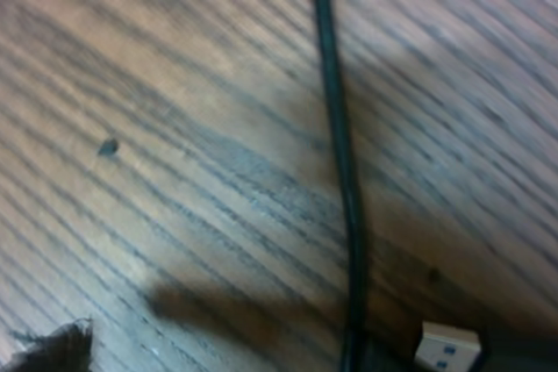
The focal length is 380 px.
Prompt: Are my finger tips less than 0.07 meters off from the plug?
Response: yes

